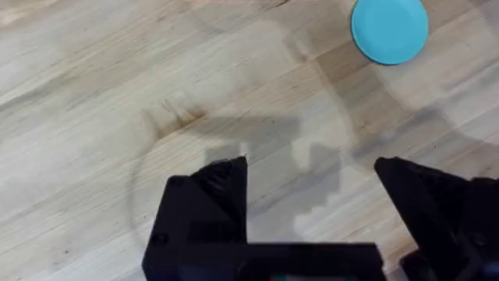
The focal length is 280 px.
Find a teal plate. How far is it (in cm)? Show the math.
Location: (388, 20)
Endpoints: (352, 32), (427, 32)
Span in pixels = 427 - 352 = 75 px
Real span: about 11.3 cm
Depth = focal length * real span / span in pixels = 280 * 11.3 / 75 = 42.2 cm
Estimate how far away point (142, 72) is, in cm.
39.0
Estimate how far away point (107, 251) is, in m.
0.382
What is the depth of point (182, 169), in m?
0.392
